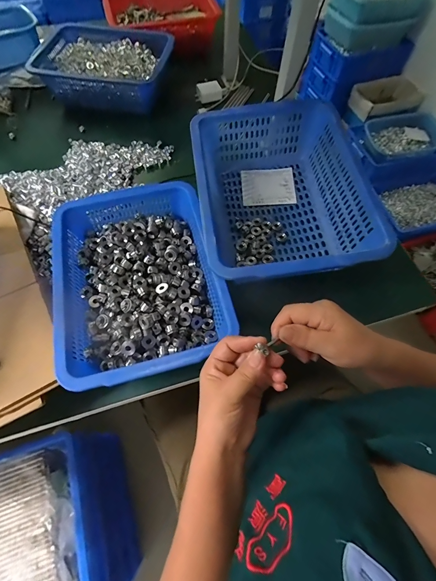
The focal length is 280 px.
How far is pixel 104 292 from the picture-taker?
411 millimetres

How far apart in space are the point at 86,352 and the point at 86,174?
40.8 centimetres

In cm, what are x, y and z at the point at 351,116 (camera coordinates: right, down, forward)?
(84.3, -109.8, 176.9)

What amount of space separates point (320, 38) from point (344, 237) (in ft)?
6.013

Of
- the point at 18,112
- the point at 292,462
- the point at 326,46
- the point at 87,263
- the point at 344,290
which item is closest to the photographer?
the point at 292,462

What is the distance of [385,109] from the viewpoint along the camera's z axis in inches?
52.18

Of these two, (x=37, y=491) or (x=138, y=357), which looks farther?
(x=37, y=491)

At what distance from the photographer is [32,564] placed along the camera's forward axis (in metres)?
0.589

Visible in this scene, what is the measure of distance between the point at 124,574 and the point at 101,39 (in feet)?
4.723

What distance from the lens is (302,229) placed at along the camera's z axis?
0.556 metres

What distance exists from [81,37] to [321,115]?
69.6 cm

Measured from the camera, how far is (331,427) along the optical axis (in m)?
0.260

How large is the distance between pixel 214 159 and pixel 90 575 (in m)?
0.909

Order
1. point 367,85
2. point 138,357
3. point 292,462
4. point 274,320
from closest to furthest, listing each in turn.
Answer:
point 292,462, point 274,320, point 138,357, point 367,85

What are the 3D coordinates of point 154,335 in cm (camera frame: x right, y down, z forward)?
(-8.9, 6.4, 39.6)

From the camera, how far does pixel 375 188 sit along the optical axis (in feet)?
4.544

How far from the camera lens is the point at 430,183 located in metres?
1.410

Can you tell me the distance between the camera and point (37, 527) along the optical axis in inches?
24.32

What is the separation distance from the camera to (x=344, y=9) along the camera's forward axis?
1480 mm

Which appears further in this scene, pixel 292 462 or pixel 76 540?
pixel 76 540

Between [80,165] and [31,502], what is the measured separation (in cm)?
76.0

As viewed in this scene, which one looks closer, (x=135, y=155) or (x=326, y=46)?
(x=135, y=155)

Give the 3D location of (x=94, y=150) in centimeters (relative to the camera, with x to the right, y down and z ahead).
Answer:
(-28.5, -32.3, 64.6)
